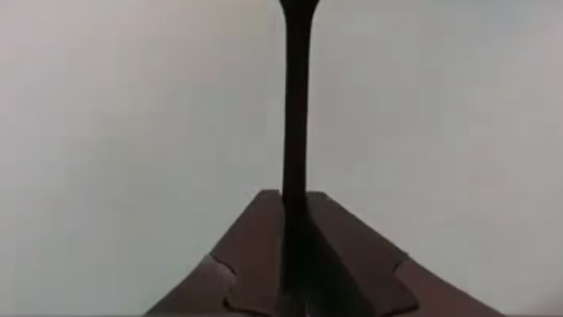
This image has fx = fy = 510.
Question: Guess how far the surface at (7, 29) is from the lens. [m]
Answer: 0.235 meters.

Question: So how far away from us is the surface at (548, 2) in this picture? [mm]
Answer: 339 millimeters.

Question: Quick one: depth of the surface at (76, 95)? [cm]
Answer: 22.5 centimeters.

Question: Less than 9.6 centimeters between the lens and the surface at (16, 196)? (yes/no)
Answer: No.

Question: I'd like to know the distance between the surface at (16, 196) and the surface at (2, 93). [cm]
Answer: 5.2 centimeters.

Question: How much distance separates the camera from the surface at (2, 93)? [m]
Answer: 0.217 meters.

